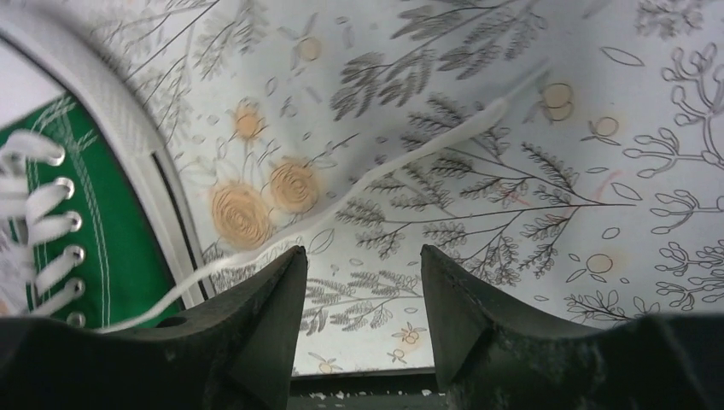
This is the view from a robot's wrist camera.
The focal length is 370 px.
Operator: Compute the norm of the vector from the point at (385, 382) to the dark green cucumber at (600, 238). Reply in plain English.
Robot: No dark green cucumber in view, so I can't say.
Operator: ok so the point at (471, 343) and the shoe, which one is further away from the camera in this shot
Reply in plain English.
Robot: That's the shoe.
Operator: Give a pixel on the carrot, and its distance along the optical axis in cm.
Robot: I can't answer that: there isn't a carrot in the photo.
